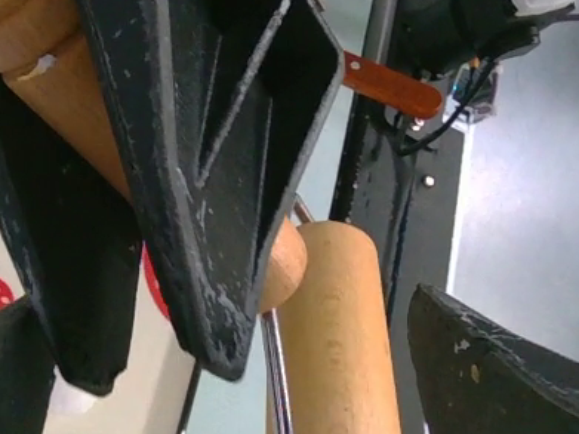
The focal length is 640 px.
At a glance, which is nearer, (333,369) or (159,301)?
(333,369)

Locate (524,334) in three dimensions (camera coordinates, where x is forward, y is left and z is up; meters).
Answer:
(0.635, -0.227, -0.114)

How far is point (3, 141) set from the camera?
0.388ft

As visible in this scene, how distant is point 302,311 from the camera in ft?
0.645

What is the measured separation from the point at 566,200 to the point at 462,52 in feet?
0.806

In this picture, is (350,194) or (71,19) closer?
(71,19)

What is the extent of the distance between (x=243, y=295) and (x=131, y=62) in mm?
47

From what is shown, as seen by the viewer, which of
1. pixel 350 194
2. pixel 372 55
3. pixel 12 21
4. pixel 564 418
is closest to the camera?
pixel 564 418

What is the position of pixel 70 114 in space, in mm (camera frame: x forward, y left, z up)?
(116, 41, 19)

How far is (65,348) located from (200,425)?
0.331 metres

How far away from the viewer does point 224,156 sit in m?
0.123

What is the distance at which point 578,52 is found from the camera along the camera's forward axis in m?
0.791

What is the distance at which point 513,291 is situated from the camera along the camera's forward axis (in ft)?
2.093

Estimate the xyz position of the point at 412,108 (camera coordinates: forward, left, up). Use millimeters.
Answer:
(482, -90, 80)

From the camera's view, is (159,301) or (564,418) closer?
(564,418)

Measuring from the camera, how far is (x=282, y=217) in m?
0.132

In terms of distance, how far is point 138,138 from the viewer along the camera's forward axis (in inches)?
4.05

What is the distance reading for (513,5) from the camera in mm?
508

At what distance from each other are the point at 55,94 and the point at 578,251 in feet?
2.291

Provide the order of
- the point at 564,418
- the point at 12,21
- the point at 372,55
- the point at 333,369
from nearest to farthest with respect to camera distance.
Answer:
the point at 564,418, the point at 12,21, the point at 333,369, the point at 372,55

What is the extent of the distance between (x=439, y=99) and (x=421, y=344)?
36.9 cm

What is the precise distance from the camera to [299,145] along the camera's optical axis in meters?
0.138

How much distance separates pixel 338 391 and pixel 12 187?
0.107m
